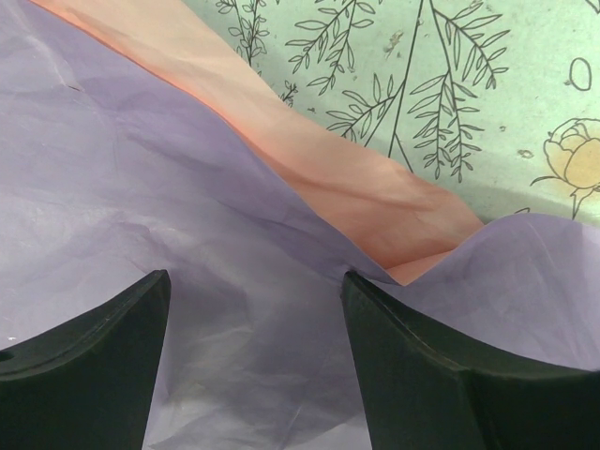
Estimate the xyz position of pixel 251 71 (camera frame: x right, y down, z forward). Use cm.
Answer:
(-1.5, -4.8, 12.6)

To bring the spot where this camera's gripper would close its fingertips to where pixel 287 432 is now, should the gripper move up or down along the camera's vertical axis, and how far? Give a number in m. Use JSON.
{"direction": "down", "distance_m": 0.060}

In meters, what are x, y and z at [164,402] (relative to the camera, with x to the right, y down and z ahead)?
(-0.057, 0.075, 0.164)

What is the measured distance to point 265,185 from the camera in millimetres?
140

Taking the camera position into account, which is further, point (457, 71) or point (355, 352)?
point (355, 352)

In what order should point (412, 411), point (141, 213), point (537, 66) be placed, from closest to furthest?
point (412, 411) → point (537, 66) → point (141, 213)

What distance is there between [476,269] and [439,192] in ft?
0.09

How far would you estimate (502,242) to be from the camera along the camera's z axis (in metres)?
0.12

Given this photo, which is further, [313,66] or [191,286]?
[191,286]

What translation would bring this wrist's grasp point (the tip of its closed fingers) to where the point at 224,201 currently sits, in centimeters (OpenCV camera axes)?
(-1.4, -2.9, 0.2)

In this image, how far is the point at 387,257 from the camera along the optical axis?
0.14 m

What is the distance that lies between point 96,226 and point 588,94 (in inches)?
6.56

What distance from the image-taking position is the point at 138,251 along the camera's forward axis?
0.16 m

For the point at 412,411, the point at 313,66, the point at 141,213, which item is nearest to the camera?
the point at 412,411

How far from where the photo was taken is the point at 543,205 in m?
0.12

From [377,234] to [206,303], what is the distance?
2.79 inches

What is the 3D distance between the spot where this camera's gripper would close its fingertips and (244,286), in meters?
0.009

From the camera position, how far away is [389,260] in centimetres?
13.8

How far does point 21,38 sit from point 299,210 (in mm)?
112

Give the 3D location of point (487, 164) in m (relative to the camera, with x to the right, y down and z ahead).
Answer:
(0.054, -0.018, 0.122)

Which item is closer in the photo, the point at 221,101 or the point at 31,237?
the point at 221,101

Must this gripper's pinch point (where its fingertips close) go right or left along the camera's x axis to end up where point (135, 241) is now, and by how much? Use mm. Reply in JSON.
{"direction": "left", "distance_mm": 51}

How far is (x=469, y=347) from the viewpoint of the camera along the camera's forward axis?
0.09 metres

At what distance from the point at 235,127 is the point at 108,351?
0.254ft

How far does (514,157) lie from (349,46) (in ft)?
0.19

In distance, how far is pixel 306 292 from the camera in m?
0.15

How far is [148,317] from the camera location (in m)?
0.12
